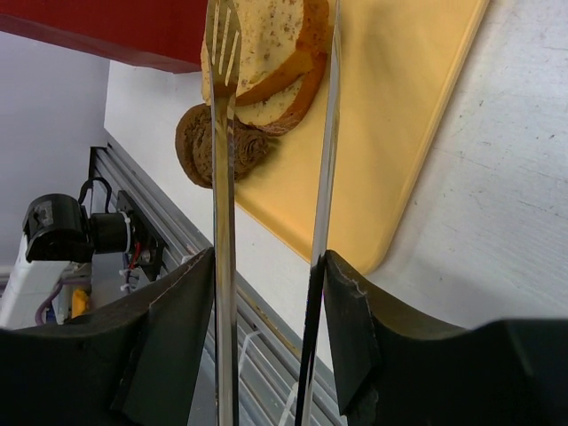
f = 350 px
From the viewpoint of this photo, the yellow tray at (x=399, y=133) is 19.8 cm away.
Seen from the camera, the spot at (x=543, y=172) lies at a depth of 14.9 cm.
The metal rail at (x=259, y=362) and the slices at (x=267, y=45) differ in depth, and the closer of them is the slices.
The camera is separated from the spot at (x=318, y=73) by 23.2 cm.
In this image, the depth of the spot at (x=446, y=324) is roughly 7.4 cm.
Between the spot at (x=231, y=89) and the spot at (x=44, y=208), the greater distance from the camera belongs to the spot at (x=44, y=208).
